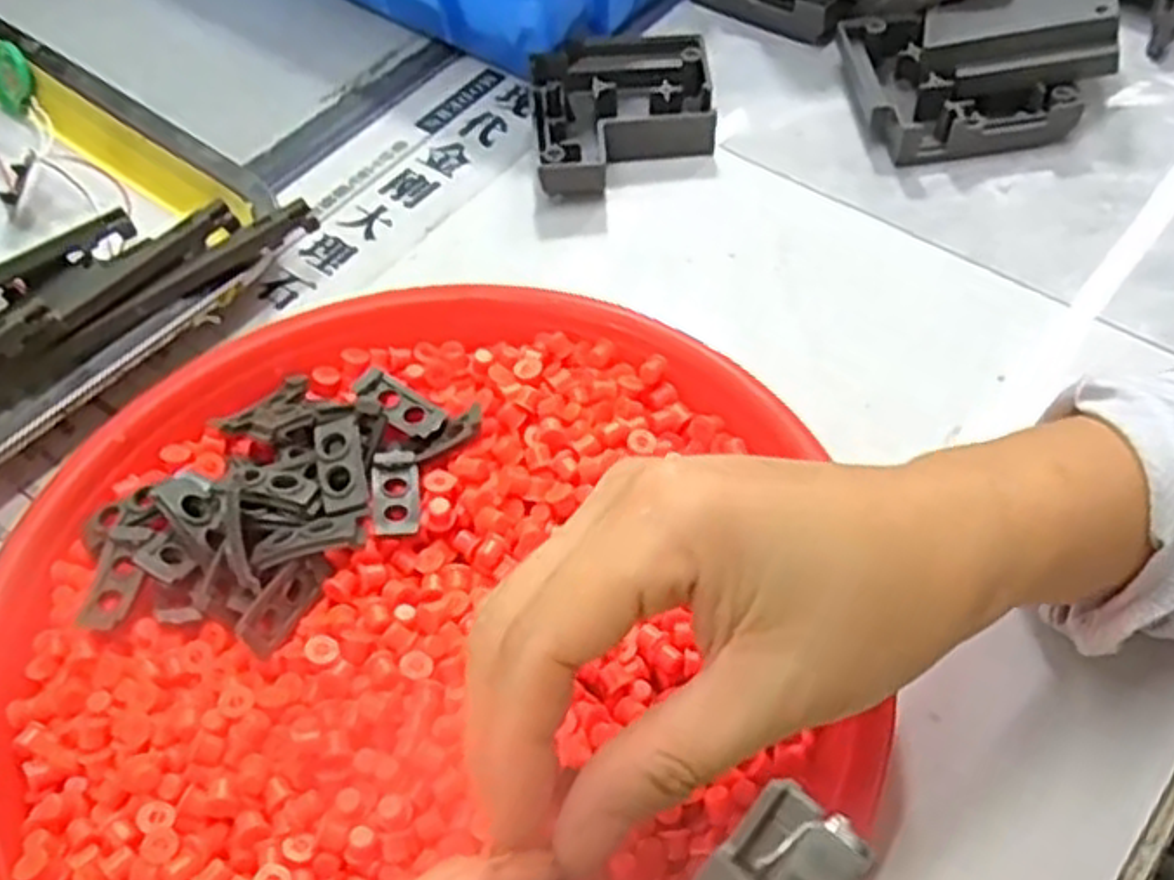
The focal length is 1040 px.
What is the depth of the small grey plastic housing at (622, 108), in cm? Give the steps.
Edge pixels: (532, 117), (716, 117)
Actual span ≈ 7.7 cm
Span in the image = 716 − 532 = 184 px
Distance = focal length × actual span / span in the image = 1040 × 7.7 / 184 = 43.5 cm
